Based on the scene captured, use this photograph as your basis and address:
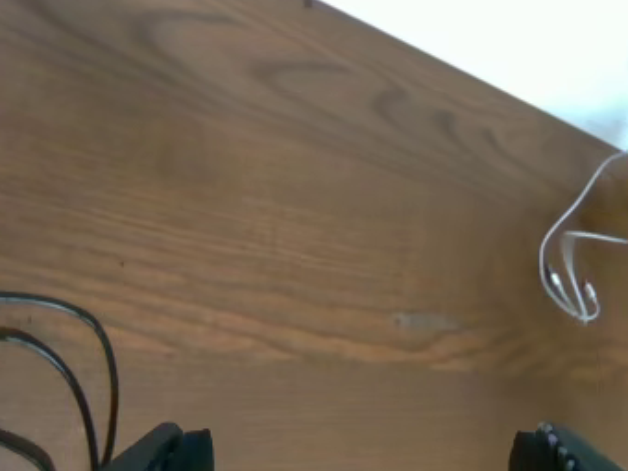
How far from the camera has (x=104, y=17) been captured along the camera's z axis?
1.519ft

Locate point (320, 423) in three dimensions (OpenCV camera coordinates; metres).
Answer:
(0.006, 0.151, 0.480)

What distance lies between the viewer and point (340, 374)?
0.502 metres

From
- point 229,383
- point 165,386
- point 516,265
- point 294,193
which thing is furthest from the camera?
point 516,265

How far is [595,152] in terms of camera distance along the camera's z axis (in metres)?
0.845

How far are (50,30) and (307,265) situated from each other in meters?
0.257

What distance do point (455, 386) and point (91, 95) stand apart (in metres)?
0.407

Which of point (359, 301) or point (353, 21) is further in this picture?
point (353, 21)

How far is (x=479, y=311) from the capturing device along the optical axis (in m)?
0.618

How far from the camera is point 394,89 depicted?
2.056 ft

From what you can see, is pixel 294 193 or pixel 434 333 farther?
pixel 434 333

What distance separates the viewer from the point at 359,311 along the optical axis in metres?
0.529

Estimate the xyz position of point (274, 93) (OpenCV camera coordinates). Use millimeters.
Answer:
(-33, -125, 536)

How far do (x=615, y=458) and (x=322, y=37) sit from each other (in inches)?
23.35

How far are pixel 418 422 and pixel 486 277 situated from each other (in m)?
0.184

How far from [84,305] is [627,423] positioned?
2.170 ft

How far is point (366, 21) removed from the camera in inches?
24.59

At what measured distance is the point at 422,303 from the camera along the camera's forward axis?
57.4 cm

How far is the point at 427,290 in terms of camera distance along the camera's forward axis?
58.3 cm

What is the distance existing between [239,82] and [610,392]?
58.0cm

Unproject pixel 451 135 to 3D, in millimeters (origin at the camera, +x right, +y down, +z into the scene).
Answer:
(155, -111, 663)

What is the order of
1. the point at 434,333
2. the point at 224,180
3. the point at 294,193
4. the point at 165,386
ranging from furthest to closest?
the point at 434,333
the point at 294,193
the point at 224,180
the point at 165,386

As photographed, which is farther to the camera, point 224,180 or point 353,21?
point 353,21
